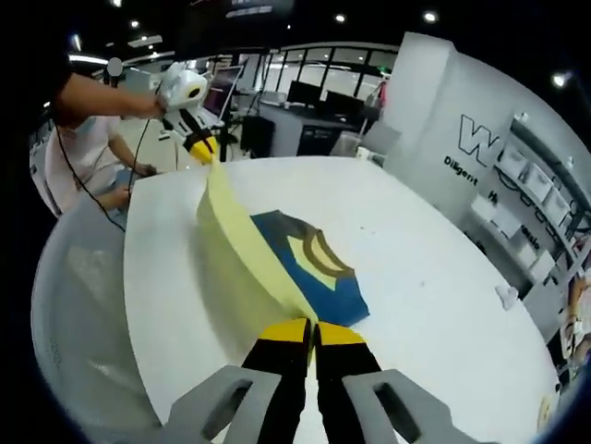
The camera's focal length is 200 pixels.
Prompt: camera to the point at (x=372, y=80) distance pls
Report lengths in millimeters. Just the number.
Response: 2647

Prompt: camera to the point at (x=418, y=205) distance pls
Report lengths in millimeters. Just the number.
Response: 797

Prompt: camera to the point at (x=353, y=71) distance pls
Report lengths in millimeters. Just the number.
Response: 2850

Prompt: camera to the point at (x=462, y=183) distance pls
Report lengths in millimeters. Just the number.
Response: 1801

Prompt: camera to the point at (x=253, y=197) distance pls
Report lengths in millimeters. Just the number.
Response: 521

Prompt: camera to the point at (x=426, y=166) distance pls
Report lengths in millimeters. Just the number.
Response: 2133

